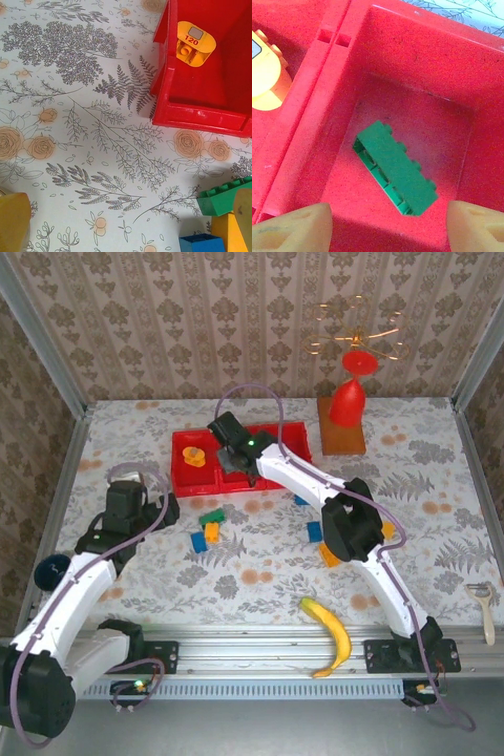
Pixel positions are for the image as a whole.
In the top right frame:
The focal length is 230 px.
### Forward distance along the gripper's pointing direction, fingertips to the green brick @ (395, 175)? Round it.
Roughly 2in.

